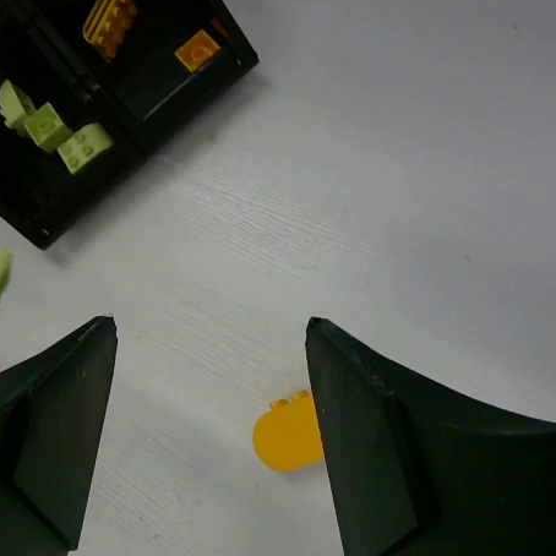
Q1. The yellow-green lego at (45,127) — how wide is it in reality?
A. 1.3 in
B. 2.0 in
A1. A. 1.3 in

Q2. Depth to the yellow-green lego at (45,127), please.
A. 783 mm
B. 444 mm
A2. B. 444 mm

